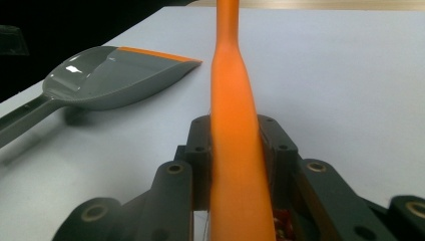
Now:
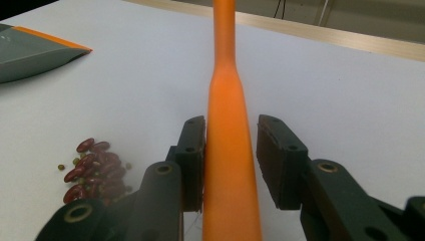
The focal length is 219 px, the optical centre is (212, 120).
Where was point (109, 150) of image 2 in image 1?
hidden
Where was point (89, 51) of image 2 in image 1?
[200, 63]
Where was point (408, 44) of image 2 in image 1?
out of view
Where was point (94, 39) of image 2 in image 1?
[199, 50]
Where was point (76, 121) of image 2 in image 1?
hidden
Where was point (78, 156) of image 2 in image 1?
hidden
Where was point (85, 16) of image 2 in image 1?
[179, 27]
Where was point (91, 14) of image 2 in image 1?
[185, 25]
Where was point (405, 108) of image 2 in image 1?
out of view
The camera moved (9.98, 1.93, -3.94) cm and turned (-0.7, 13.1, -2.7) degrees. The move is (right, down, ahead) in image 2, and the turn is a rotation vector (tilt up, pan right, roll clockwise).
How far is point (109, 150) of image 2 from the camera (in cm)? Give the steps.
Same point in image 1: hidden, so can't triangulate
Depth ≈ 18.8 cm
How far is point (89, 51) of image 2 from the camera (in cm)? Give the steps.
Same point in image 1: (200, 63)
Lens distortion: small
Corrected for the turn = (200, 63) rotated by (0.7, -13.1, 2.7) degrees = (151, 56)
Parallax in x = 151 - 89 = 62 px
Pixels from centre = 151 - 212 = -61 px
Depth = (focal length * move right - pixels from centre * move ahead) / parallax = (219 * 9.98 - (-61) * (-3.94)) / 62 = (2185.62 - 240.34) / 62 = 1945.28 / 62 = 31.4 cm
